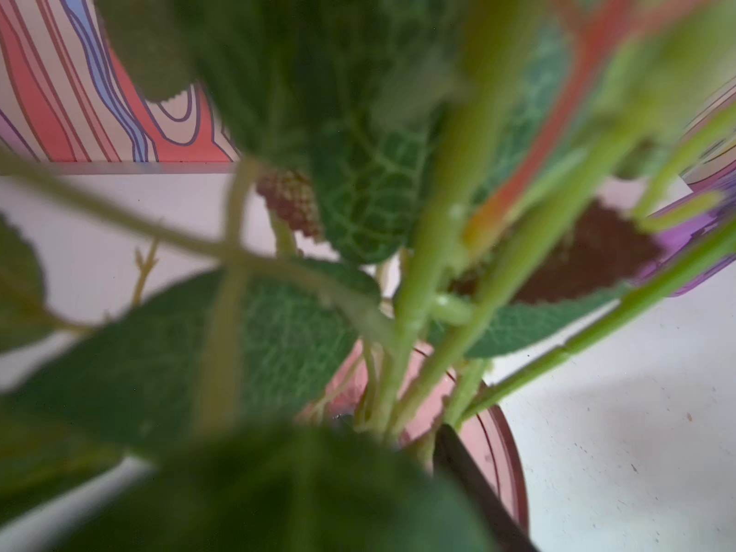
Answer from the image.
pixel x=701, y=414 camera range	14.4 inches
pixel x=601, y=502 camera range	12.0 inches
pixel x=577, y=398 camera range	13.8 inches
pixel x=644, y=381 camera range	14.7 inches
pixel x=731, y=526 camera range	12.3 inches
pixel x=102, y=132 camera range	15.1 inches
